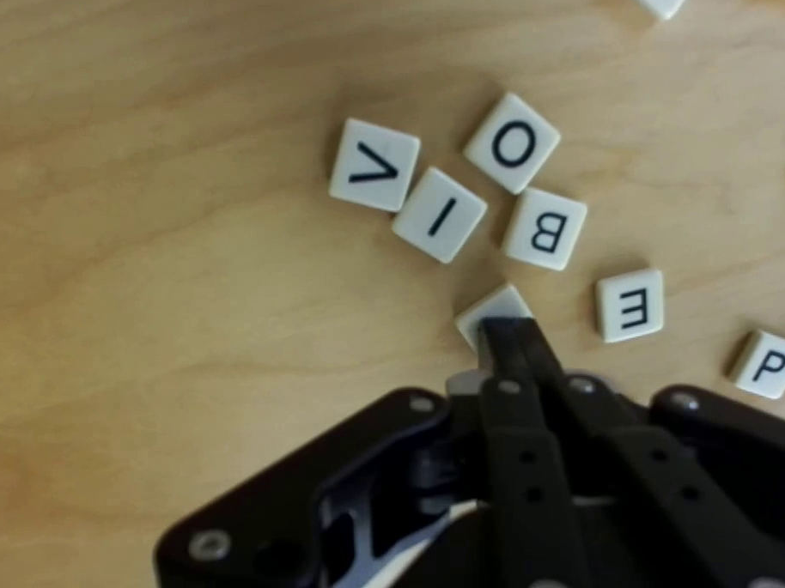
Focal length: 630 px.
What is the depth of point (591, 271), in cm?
17.5
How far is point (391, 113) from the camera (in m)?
0.150
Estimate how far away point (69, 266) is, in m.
0.148
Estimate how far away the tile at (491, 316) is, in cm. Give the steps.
Actual size ≈ 1.9 cm
Edge pixels: (461, 334), (522, 298)
Size in the image = √((522 − 461)² + (334 − 298)²) = 71 px
Distance = focal length × actual size / size in the image = 630 × 1.9 / 71 = 16.9 cm
